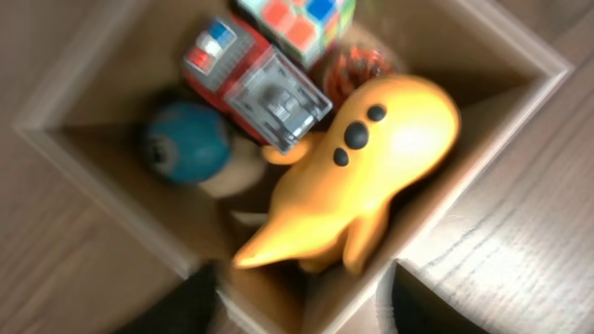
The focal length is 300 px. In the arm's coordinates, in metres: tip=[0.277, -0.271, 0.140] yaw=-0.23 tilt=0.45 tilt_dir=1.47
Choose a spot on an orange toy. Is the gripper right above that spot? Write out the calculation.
Orange toy: pixel (386, 142)
Spot straight below the gripper: (306, 222)
Error right in the image ≈ 0.041 m
Error up in the image ≈ 0.047 m
Image right, in the arm's axes = (cos(yaw), sin(yaw)) = (cos(-0.23), sin(-0.23)) = (0.974, -0.228)
Image up, in the arm's axes = (-sin(yaw), cos(yaw)) = (0.228, 0.974)
Move = error right × image right + error up × image up = 0.041 × (0.974, -0.228) + 0.047 × (0.228, 0.974) = (0.051, 0.036) m
Goal = tip + move = (0.277, -0.271) + (0.051, 0.036) = (0.328, -0.235) m
Length of the move = √(0.051² + 0.036²) = 0.062 m
Lined up (within 0.02 m)? 0.062 ≥ 0.02, so no
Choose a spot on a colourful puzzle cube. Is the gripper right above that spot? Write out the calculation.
Colourful puzzle cube: pixel (303, 24)
Spot straight below the gripper: (306, 222)
Error right in the image ≈ -0.003 m
Error up in the image ≈ 0.121 m
Image right, in the arm's axes = (cos(yaw), sin(yaw)) = (cos(-0.23), sin(-0.23)) = (0.974, -0.228)
Image up, in the arm's axes = (-sin(yaw), cos(yaw)) = (0.228, 0.974)
Move = error right × image right + error up × image up = -0.003 × (0.974, -0.228) + 0.121 × (0.228, 0.974) = (0.025, 0.119) m
Goal = tip + move = (0.277, -0.271) + (0.025, 0.119) = (0.302, -0.152) m
Length of the move = √(0.025² + 0.119²) = 0.122 m
Lined up (within 0.02 m)? 0.122 ≥ 0.02, so no
